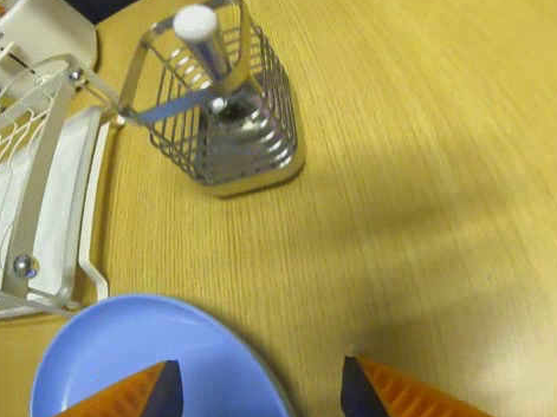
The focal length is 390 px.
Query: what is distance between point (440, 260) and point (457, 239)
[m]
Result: 0.014 m.
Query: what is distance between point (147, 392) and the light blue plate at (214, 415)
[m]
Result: 0.073 m.
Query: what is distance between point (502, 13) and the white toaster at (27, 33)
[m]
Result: 0.480 m.
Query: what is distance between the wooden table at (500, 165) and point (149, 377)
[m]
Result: 0.191 m.
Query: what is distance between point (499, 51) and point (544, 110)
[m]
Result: 0.064 m.
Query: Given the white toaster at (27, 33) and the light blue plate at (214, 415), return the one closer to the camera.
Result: The light blue plate.
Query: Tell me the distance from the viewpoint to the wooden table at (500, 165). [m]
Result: 0.171 m.
